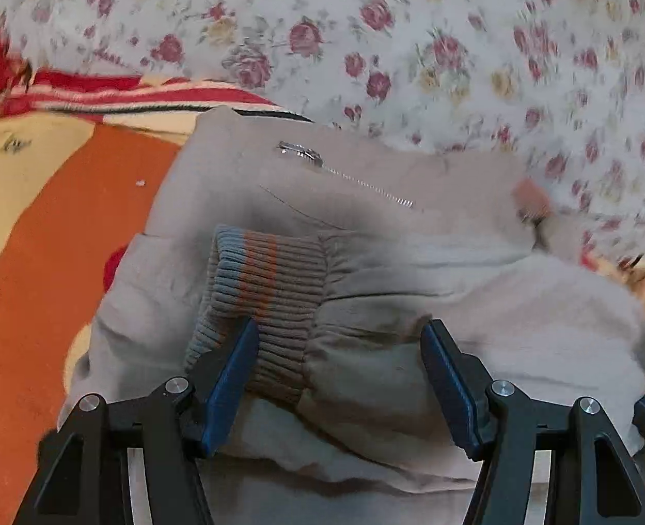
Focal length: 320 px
Q: In terms of distance to the camera, which is greater: the point at (231, 1) or the point at (533, 115)?
(A) the point at (231, 1) (B) the point at (533, 115)
A: B
Q: Say which is more distant from the camera: the point at (507, 203) or the point at (259, 6).
(A) the point at (507, 203) (B) the point at (259, 6)
A: A
Q: What distance is the point at (332, 91) from the camera at?
(A) 42 cm (B) 22 cm (C) 12 cm (D) 6 cm
A: B
Q: Say the depth of the point at (247, 65).
(A) 14 cm (B) 21 cm
A: B
Q: camera to the point at (425, 134) distance pls
(A) 24 cm (B) 43 cm
A: A
Q: How far do you reckon the point at (425, 134) is from the point at (507, 203)?
(A) 6 cm (B) 14 cm (C) 9 cm (D) 22 cm
A: C
